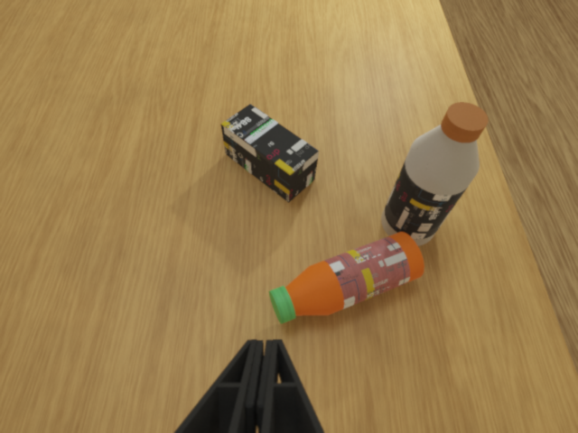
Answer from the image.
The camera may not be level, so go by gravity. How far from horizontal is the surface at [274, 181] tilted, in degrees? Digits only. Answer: 90
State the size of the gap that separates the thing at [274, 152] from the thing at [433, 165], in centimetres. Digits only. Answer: 8.3
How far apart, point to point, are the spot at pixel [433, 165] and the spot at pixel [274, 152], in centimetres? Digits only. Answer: 15.8
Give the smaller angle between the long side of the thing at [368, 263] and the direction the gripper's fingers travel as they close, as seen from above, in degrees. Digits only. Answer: 23
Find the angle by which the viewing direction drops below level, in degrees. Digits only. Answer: 58
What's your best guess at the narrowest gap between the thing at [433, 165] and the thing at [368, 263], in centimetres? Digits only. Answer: 0.9
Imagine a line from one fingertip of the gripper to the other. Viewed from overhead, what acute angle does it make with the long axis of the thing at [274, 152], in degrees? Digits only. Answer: 43
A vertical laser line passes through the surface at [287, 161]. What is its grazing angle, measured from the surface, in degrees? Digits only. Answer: 90
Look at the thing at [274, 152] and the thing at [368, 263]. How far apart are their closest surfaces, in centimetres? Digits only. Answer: 8.7
